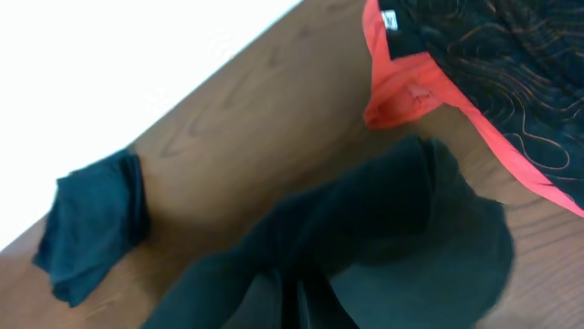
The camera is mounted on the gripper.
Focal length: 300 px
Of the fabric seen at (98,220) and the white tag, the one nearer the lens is the white tag.
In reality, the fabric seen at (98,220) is 317 millimeters wide.
